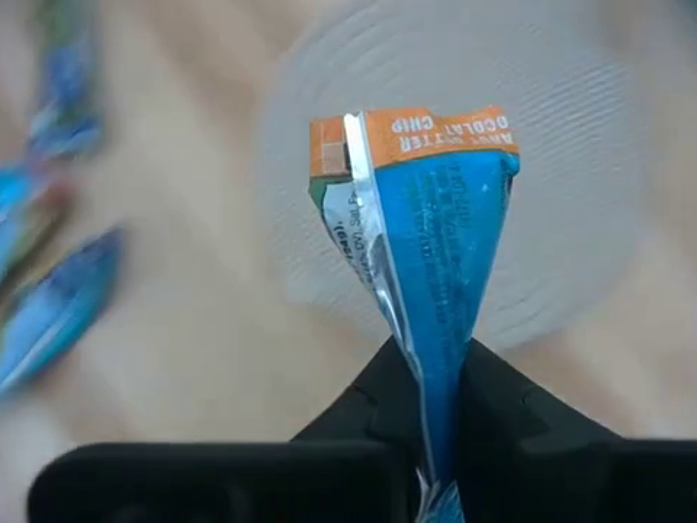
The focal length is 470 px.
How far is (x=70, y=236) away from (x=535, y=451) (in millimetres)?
287

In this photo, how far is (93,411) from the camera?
0.268m

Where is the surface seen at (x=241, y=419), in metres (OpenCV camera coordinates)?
(-0.056, 0.084, 0.255)

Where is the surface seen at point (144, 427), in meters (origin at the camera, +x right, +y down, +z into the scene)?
(-0.110, 0.091, 0.263)

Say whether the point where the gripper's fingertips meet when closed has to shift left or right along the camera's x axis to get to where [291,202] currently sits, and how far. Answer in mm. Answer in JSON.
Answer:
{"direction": "left", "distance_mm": 48}

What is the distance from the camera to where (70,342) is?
0.883 feet

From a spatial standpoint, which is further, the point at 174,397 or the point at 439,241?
the point at 174,397

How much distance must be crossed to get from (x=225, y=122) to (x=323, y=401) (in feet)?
0.524

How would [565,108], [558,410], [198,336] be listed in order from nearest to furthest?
[558,410], [565,108], [198,336]

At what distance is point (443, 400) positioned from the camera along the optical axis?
78 mm

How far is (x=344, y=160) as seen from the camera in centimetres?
8.4

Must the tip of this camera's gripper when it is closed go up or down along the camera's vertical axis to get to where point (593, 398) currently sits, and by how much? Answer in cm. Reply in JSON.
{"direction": "down", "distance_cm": 4.9}

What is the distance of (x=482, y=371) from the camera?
79 millimetres

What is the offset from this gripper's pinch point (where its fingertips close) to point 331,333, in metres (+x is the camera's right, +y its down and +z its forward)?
(-0.027, 0.018, 0.141)

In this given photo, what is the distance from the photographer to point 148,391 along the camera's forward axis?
264 mm

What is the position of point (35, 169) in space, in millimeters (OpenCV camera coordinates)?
(-178, -53, 281)

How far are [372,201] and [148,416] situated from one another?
0.772 feet

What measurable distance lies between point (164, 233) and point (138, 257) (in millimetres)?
20

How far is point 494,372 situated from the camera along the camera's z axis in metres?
0.078

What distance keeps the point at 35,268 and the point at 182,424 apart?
0.123 meters

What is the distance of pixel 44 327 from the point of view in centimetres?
26.1

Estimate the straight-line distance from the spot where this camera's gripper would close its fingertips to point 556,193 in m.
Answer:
0.157

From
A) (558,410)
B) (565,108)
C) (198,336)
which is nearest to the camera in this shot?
(558,410)

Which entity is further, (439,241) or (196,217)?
(196,217)

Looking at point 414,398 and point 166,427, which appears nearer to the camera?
point 414,398

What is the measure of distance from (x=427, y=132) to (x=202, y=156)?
8.22 inches

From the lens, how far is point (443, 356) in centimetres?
7.7
